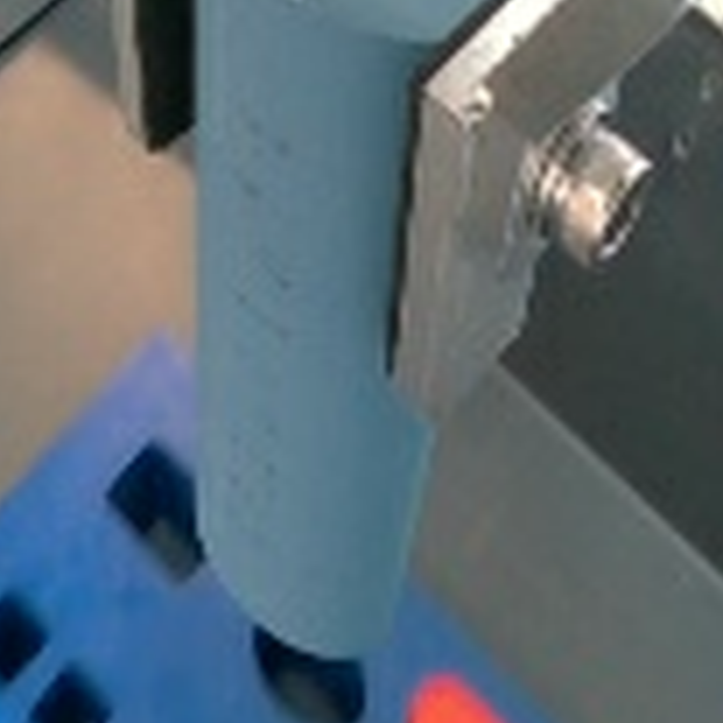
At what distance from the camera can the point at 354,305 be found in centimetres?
13.9

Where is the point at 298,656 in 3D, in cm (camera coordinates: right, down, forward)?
(-2.5, 8.7, 42.6)

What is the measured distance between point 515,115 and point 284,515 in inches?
2.71

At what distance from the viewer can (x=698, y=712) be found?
0.451m

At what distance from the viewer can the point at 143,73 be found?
14.4 centimetres

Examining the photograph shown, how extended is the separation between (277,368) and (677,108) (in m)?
0.312

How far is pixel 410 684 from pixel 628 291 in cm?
15.8

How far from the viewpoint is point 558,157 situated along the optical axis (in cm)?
11.2

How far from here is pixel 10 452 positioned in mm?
469

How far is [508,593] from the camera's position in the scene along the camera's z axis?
1.525ft

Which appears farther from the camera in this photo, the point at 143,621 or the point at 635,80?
the point at 635,80

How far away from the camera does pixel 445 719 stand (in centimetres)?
33.3

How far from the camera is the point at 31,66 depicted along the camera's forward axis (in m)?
0.566

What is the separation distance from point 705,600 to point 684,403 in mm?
64

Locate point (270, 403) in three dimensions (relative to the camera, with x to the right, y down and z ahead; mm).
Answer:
(-13, 4, 152)

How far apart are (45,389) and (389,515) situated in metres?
0.351

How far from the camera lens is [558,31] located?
114 mm

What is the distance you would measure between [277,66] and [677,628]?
38.6 cm

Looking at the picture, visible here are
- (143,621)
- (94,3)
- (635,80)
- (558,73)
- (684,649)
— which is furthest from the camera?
(94,3)

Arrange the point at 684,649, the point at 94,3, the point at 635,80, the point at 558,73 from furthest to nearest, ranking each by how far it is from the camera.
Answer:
1. the point at 94,3
2. the point at 684,649
3. the point at 635,80
4. the point at 558,73

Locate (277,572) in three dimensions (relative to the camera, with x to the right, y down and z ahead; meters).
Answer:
(-0.013, 0.025, 0.170)

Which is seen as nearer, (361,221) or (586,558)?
(361,221)

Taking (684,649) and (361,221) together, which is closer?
(361,221)
